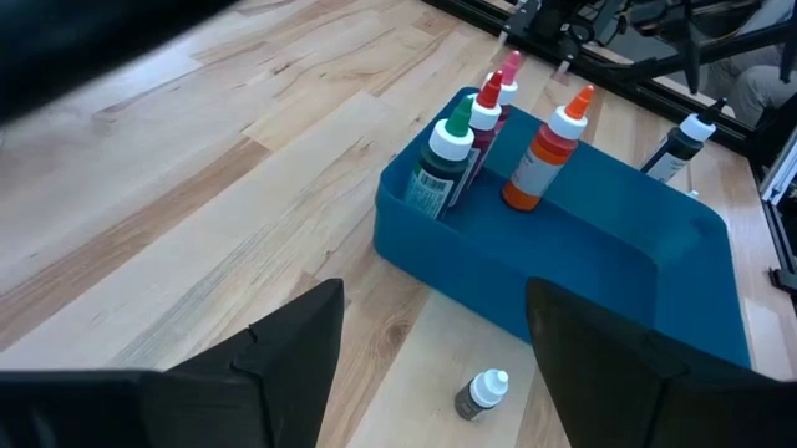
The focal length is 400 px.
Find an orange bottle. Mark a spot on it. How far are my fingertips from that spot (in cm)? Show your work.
Where the fingertips would meet: pixel (438, 298), depth ~ 11.0 cm
Orange bottle: pixel (554, 142), depth ~ 32.6 cm
Ahead = object depth - fingertip depth = 32.6 - 11.0 = 21.6 cm
Right of the fingertips ~ 11.4 cm
Down from the fingertips ~ -8.8 cm
Distance = sqrt(ahead**2 + right**2 + down**2) = sqrt(21.6**2 + 11.4**2 + (-8.8)**2) = 26.0 cm
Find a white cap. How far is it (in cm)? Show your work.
Pixel: (491, 381)
Opposite edges: (475, 401), (505, 371)
Size in pixels = sqrt((505 - 475)**2 + (401 - 371)**2) = 42 px
Physical size ~ 2.4 cm
Distance = focal length * physical size / size in pixels = 400 * 2.4 / 42 = 22.9 cm
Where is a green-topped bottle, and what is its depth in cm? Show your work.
Pixel: (438, 172)
Opposite edges: (425, 146), (467, 164)
Size in pixels = sqrt((467 - 425)**2 + (164 - 146)**2) = 46 px
Physical size ~ 3.1 cm
Distance = focal length * physical size / size in pixels = 400 * 3.1 / 46 = 27.0 cm
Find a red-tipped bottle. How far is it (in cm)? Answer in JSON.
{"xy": [486, 112], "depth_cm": 29.0}
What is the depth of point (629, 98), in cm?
63.4
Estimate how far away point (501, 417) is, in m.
0.251
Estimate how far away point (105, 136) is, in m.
0.312
